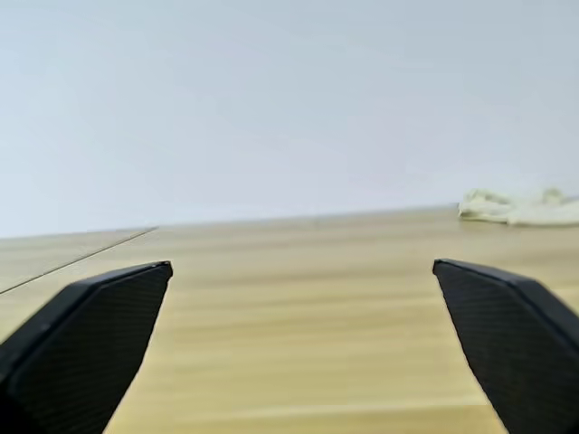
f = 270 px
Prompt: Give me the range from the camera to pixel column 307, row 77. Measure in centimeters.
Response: About 54.4 cm.

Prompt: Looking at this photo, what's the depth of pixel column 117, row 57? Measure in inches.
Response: The depth is 21.3 in.

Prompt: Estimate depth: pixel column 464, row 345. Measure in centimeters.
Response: Maybe 8.4 cm.

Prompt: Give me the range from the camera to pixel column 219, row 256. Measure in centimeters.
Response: 45.8 cm or so.

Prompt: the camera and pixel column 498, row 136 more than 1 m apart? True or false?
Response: False.

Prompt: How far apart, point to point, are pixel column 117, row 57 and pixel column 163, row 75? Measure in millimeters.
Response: Around 95 mm, point to point.

